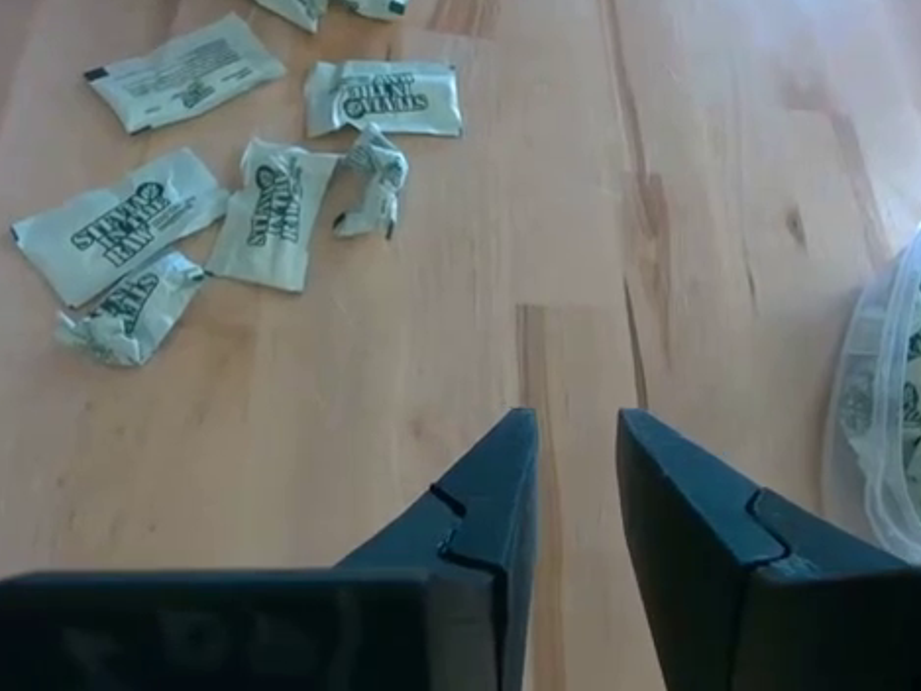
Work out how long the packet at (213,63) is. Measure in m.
0.059 metres.
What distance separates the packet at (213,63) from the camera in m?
0.242 metres.
